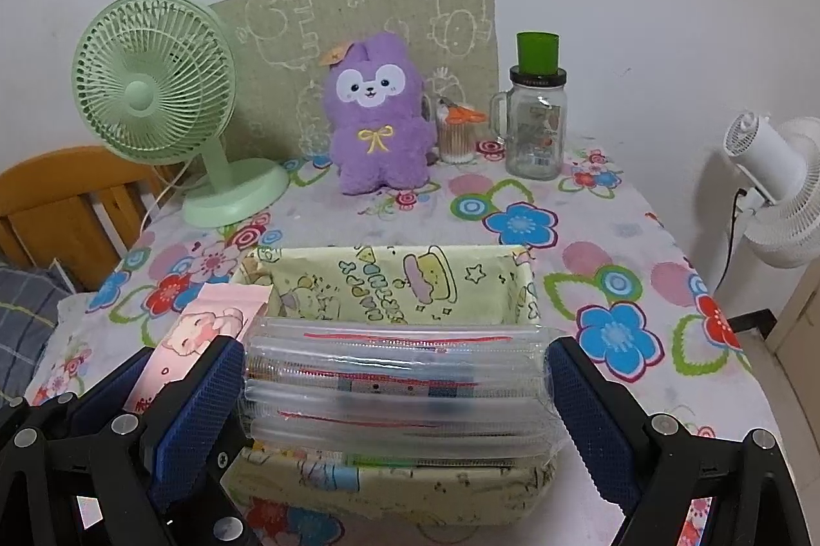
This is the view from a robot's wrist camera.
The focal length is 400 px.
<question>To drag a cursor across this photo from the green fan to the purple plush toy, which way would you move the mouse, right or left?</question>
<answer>Right.</answer>
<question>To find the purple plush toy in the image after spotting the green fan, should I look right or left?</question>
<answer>Right.</answer>
